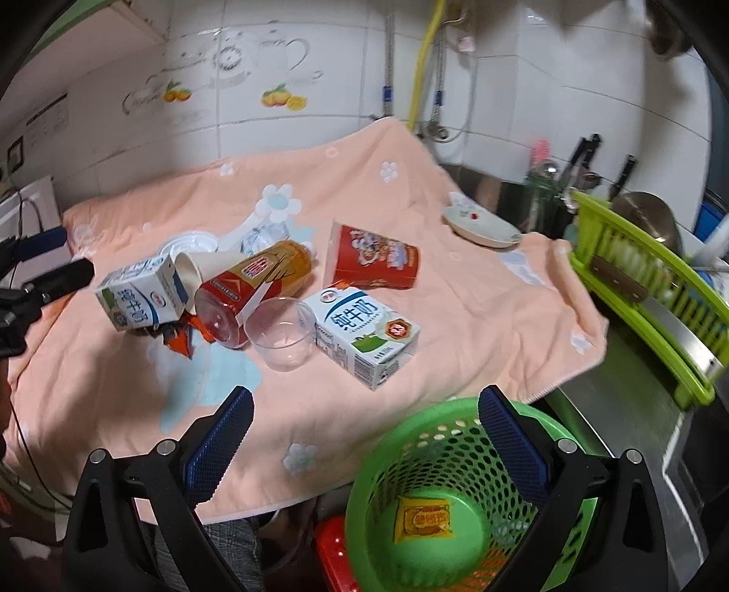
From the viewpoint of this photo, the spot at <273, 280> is 0.28 meters away.
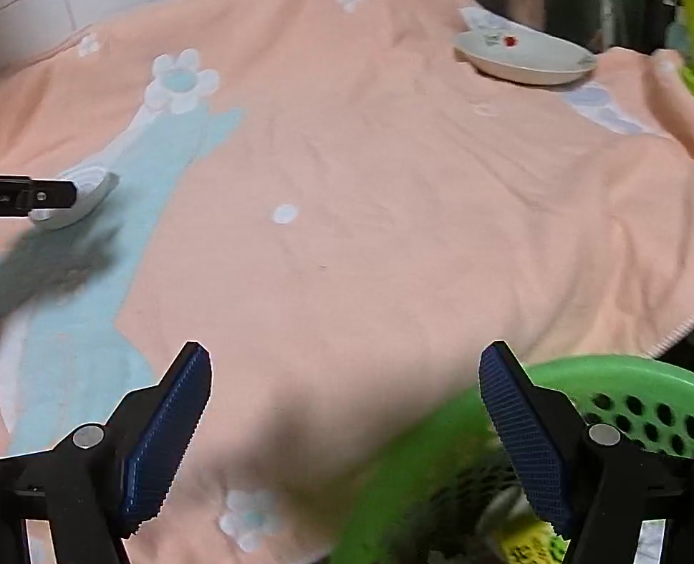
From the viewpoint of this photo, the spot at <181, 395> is 0.09 meters away.
